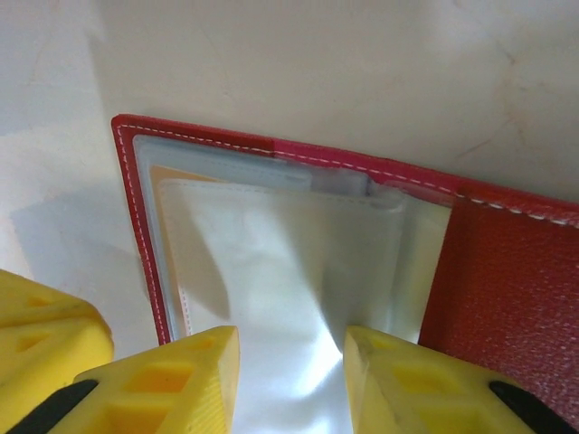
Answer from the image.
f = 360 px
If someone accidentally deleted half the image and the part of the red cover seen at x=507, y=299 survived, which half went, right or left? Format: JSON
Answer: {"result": "left"}
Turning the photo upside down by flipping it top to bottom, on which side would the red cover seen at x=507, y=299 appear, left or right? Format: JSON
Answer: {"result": "right"}
